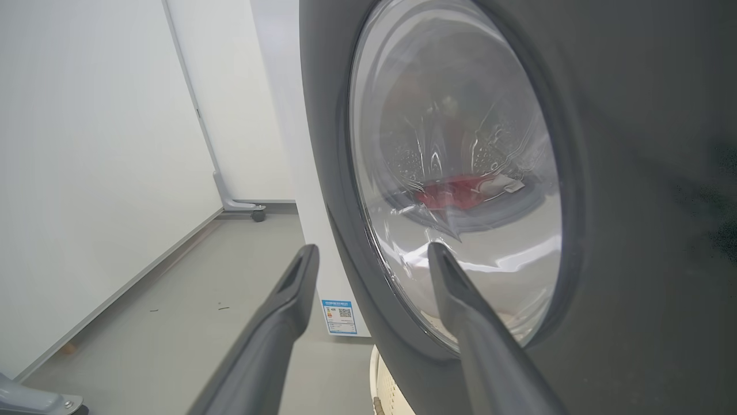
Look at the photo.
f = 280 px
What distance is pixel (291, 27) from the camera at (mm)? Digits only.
327
